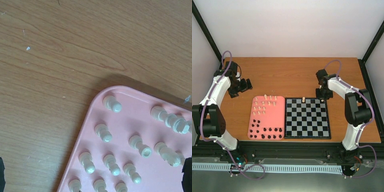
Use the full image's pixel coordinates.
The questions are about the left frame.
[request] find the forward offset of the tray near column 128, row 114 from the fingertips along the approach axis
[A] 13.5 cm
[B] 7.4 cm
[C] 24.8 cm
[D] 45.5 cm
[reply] [A]
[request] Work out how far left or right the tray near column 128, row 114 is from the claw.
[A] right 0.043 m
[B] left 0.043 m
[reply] [A]
